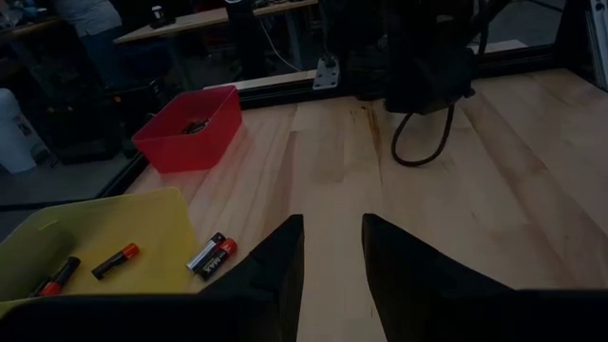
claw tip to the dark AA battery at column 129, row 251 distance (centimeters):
33
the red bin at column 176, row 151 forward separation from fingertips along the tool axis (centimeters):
36
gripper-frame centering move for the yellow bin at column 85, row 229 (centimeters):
left by 28, down by 13
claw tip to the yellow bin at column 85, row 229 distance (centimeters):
38
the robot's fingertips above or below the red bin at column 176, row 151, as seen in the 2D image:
below
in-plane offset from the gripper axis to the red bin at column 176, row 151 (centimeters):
left by 21, down by 7
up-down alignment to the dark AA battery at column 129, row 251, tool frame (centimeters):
down by 15
